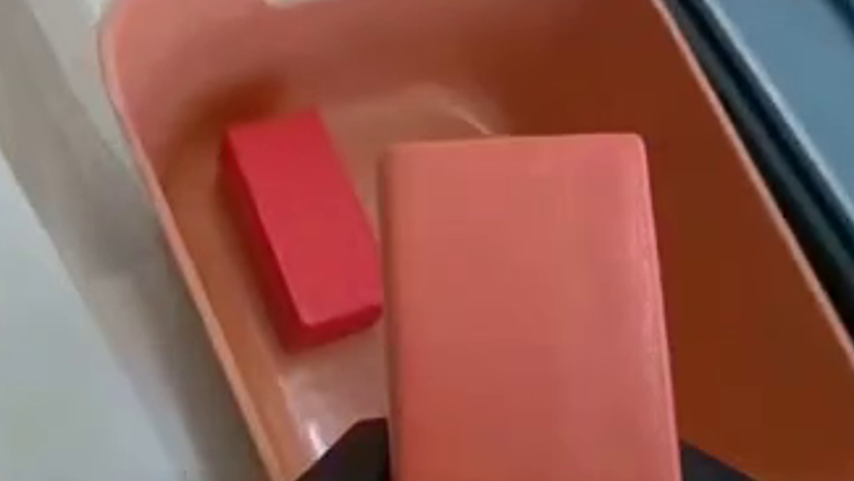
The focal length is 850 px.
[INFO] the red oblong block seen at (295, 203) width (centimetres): 3.5
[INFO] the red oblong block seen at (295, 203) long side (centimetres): 6.5
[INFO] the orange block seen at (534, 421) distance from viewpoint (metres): 0.084
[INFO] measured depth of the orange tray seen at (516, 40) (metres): 0.270
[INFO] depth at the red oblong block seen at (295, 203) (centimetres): 24.0
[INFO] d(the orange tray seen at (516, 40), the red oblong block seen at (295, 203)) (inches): 3.6
